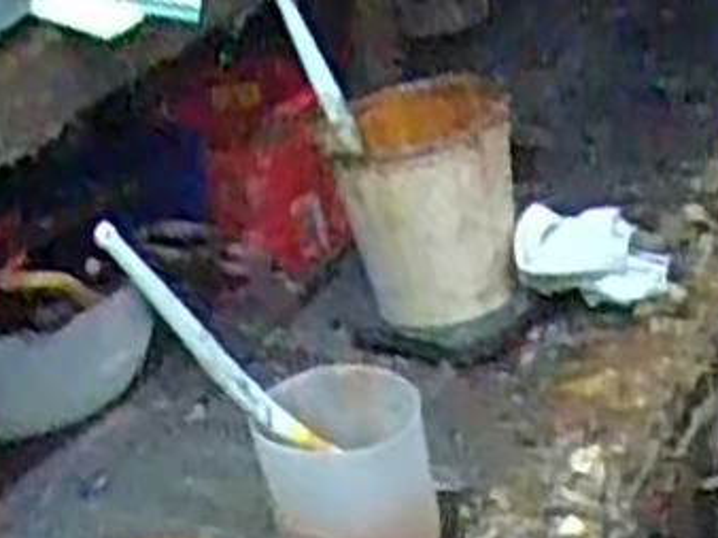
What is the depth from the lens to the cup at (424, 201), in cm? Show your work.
Edge pixels: (422, 79), (422, 330)
Real span across the view: about 12.5 cm
Apparent span = 330 - 79 = 251 px
Focal length: about 1490 px
Distance = focal length * real span / apparent span = 1490 * 12.5 / 251 = 74.2 cm
